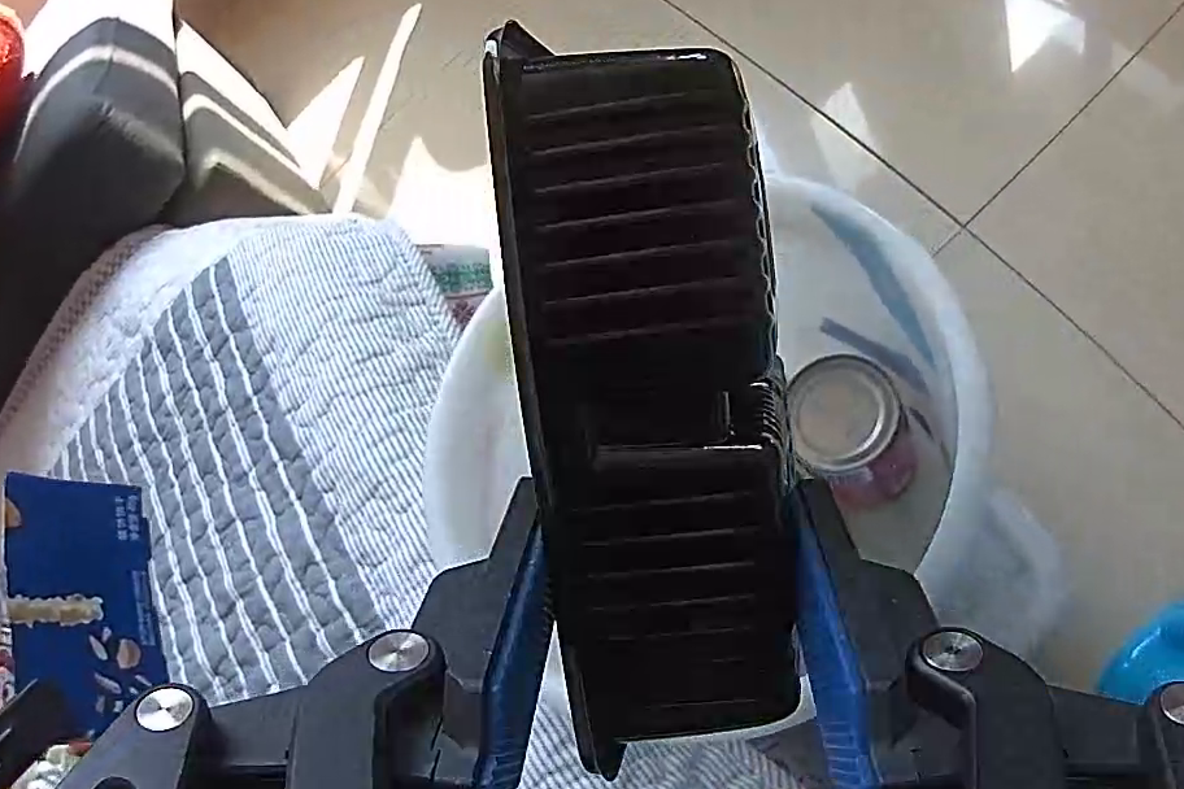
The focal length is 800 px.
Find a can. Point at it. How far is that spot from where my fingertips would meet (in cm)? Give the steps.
Where the fingertips would meet: pixel (682, 518), depth ≈ 12.9 cm
Can: pixel (848, 419), depth ≈ 32.8 cm
Ahead = object depth - fingertip depth = 32.8 - 12.9 = 19.9 cm
Right of the fingertips ≈ 7.1 cm
Down from the fingertips ≈ 1.4 cm
Total distance = sqrt(ahead^2 + right^2 + down^2) = sqrt(19.9^2 + 7.1^2 + 1.4^2) = 21.2 cm
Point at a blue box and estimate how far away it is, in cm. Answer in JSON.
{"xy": [83, 624], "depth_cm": 20.0}
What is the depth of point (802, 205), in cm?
26.7
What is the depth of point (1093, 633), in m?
0.416
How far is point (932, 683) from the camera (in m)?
0.070
